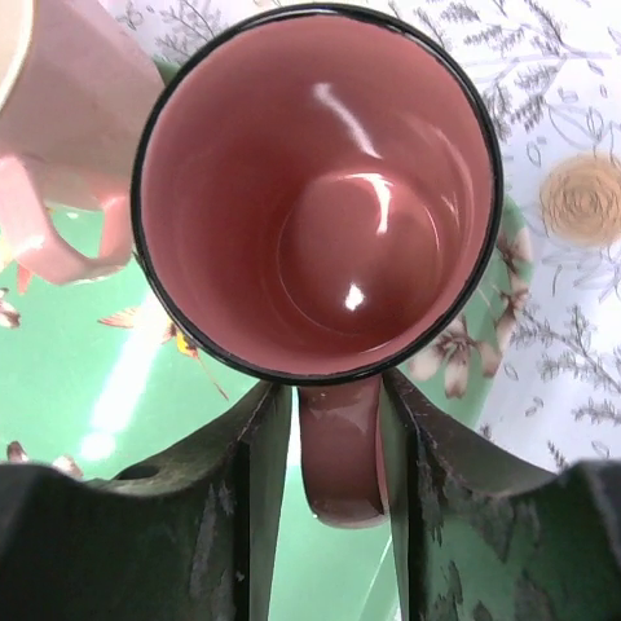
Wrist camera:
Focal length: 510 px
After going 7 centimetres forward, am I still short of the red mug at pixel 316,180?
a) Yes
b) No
b

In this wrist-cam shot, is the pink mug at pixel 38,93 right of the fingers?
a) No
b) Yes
a

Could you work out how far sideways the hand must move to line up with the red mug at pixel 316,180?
Left: 0.5 centimetres.

